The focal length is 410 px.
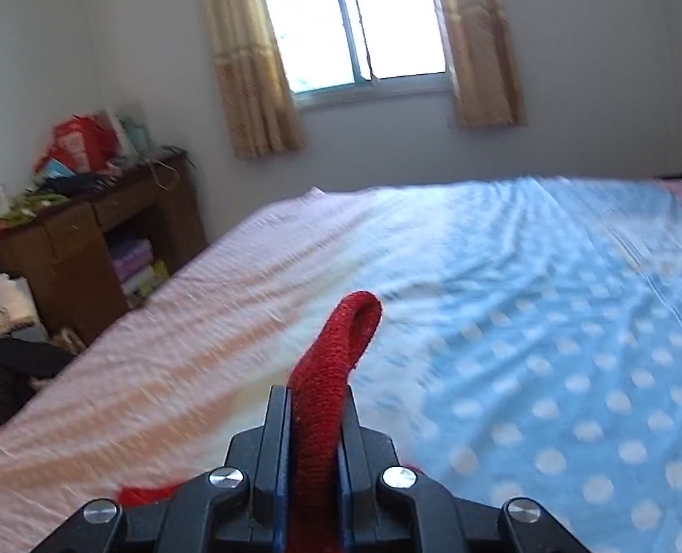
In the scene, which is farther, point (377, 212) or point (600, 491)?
point (377, 212)

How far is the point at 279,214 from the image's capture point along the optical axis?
1248mm

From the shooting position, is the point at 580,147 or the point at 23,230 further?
the point at 580,147

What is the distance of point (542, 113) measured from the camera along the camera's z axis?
5.560ft

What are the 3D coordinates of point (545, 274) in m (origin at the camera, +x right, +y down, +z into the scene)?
(0.352, -0.005, 0.646)

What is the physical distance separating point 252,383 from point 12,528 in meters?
0.36

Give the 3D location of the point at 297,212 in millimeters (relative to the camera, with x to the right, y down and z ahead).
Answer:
(-130, -194, 1224)

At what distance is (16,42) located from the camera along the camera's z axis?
4.769 feet

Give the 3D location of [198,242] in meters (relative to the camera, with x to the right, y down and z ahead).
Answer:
(-0.850, -0.207, 2.360)

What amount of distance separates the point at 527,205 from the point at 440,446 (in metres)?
0.81

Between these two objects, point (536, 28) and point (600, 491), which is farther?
point (536, 28)

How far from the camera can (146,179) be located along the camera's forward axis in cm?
191.5

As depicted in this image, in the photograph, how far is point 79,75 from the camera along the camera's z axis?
76.77 inches

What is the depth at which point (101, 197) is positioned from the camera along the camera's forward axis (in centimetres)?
161.1

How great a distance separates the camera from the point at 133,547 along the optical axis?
0.185 feet

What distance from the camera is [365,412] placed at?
1.430 ft

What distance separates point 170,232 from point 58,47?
1415 mm

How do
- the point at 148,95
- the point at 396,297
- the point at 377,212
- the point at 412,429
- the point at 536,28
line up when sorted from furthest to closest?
1. the point at 148,95
2. the point at 536,28
3. the point at 377,212
4. the point at 396,297
5. the point at 412,429

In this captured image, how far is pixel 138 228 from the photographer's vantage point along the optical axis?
2.07 meters

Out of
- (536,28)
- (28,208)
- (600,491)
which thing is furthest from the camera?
(536,28)

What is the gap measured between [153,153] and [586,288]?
2180mm

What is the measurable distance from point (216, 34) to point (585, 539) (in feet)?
7.63

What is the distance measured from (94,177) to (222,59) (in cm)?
90.7
